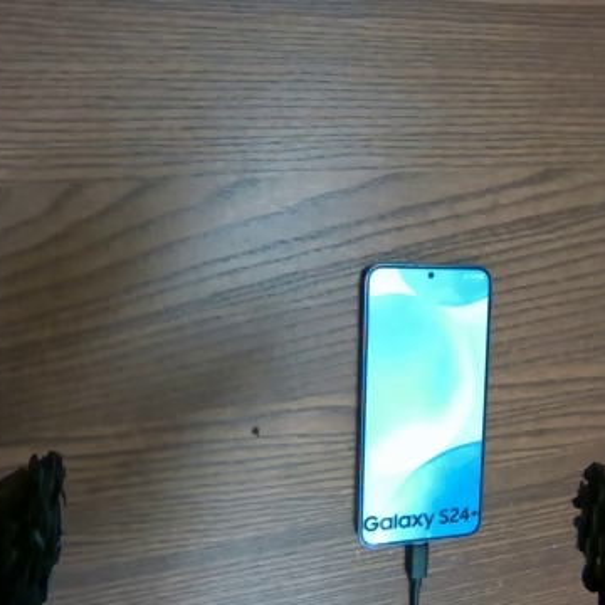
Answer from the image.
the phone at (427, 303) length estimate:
16 centimetres.
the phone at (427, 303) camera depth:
30 centimetres.
